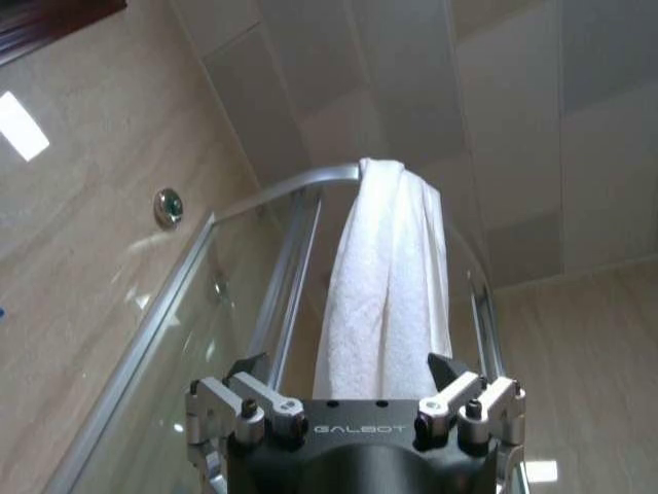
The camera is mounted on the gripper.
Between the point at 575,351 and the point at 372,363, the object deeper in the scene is the point at 575,351.
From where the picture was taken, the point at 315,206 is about 99.1 centimeters away.
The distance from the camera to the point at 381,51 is 114.5 centimeters.
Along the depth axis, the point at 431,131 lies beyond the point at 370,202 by 45.4 centimeters.
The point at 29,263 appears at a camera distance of 68.2 centimeters.
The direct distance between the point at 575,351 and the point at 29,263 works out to 166.4 centimeters.
